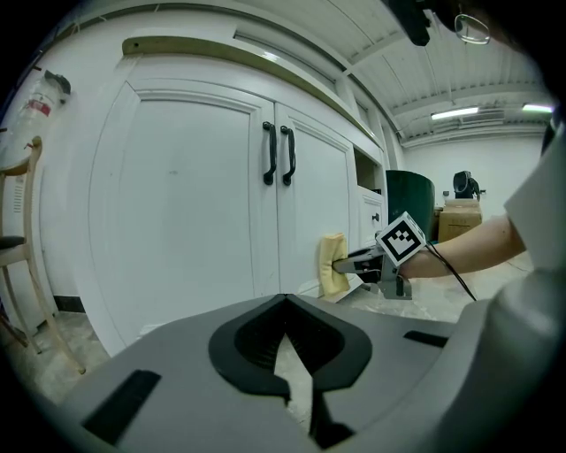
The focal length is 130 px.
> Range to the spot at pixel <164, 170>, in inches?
It's about 5.3 inches away.
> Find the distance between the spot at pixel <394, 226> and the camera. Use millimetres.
Maybe 196 millimetres.
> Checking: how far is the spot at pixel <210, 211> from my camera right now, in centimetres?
It's roughly 17.3 centimetres from the lens.
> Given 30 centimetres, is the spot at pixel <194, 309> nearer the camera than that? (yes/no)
yes
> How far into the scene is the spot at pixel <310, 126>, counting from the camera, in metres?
Maybe 0.270 metres.
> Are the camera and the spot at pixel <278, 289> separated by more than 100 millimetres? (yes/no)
yes
